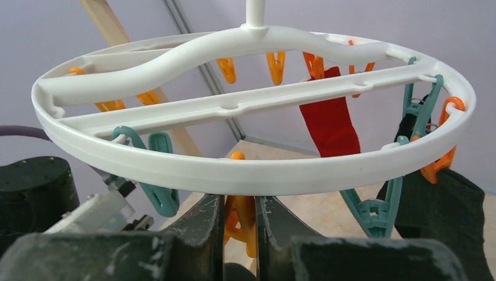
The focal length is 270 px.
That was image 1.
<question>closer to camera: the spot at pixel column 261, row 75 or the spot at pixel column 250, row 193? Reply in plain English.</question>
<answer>Comparing the spot at pixel column 261, row 75 and the spot at pixel column 250, row 193, the smaller distance from the camera belongs to the spot at pixel column 250, row 193.</answer>
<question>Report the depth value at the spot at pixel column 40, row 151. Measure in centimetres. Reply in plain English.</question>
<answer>The spot at pixel column 40, row 151 appears at a camera distance of 59.6 centimeters.</answer>
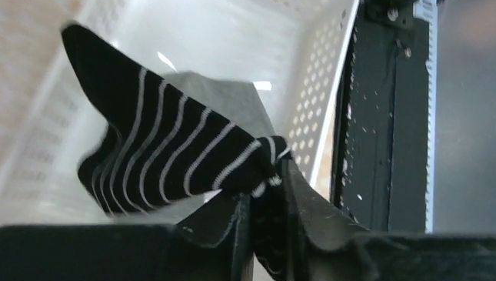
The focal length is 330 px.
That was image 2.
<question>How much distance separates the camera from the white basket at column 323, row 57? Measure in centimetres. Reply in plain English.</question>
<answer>The distance between the lens and the white basket at column 323, row 57 is 32.1 centimeters.</answer>
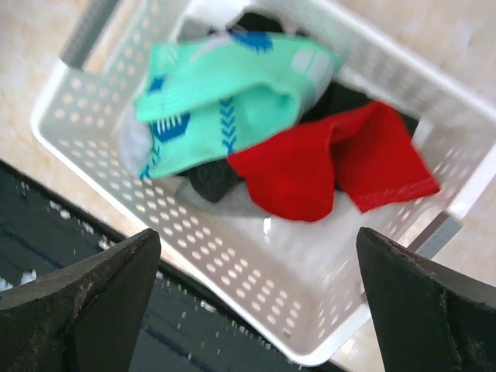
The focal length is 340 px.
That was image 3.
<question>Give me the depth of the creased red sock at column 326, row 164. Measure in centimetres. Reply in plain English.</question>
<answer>The range from the camera to the creased red sock at column 326, row 164 is 21.7 centimeters.</answer>
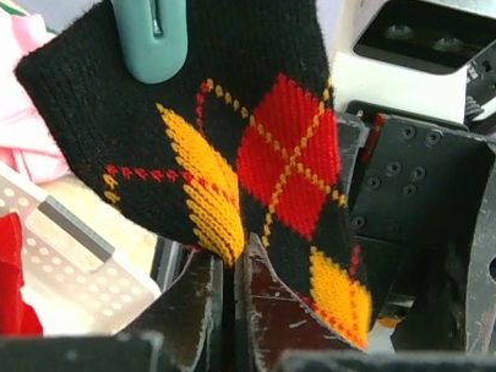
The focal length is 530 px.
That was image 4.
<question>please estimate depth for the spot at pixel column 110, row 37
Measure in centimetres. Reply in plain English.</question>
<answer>In this image, the depth of the spot at pixel column 110, row 37 is roughly 10.5 centimeters.</answer>
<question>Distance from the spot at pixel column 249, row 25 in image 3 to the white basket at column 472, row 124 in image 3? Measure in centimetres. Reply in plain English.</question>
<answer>The distance from the white basket at column 472, row 124 in image 3 to the spot at pixel column 249, row 25 in image 3 is 20.1 centimeters.</answer>
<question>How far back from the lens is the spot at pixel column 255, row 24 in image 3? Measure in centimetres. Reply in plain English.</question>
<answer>The picture puts the spot at pixel column 255, row 24 in image 3 at a depth of 30.0 centimeters.</answer>
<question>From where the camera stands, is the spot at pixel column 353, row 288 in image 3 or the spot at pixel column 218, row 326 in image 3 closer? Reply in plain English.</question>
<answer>Weighing the spot at pixel column 353, row 288 in image 3 against the spot at pixel column 218, row 326 in image 3 for camera distance, the nearer is the spot at pixel column 353, row 288 in image 3.</answer>
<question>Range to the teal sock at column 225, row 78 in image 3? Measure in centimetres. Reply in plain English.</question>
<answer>In camera coordinates, the teal sock at column 225, row 78 in image 3 has a depth of 24.5 centimeters.</answer>
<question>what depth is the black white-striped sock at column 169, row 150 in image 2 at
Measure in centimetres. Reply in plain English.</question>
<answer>The black white-striped sock at column 169, row 150 in image 2 has a depth from the camera of 14.4 centimeters.</answer>
